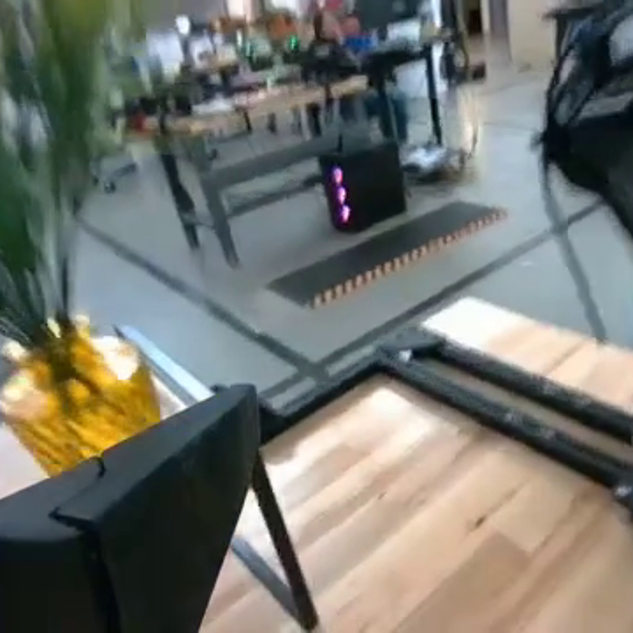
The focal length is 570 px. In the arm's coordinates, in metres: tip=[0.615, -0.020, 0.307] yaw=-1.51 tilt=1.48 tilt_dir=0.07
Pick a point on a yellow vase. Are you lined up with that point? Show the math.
Yellow vase: pixel (74, 396)
Going straight down, the gripper lands: below the image
Gap right in the image ~ -0.182 m
Gap up in the image ~ 0.145 m
Image right, in the arm's axes = (cos(yaw), sin(yaw)) = (cos(-1.51), sin(-1.51)) = (0.061, -0.998)
Image up, in the arm's axes = (-sin(yaw), cos(yaw)) = (0.998, 0.061)
Move = gap right * image right + gap up * image up = -0.182 * (0.061, -0.998) + 0.145 * (0.998, 0.061) = (0.134, 0.190) m
Target = tip + move = (0.615, -0.020) + (0.134, 0.190) = (0.749, 0.170) m
Distance to move = sqrt(0.134**2 + 0.190**2) = 0.232 m
Lined up (within 0.02 m)? 0.232 >= 0.02, so no
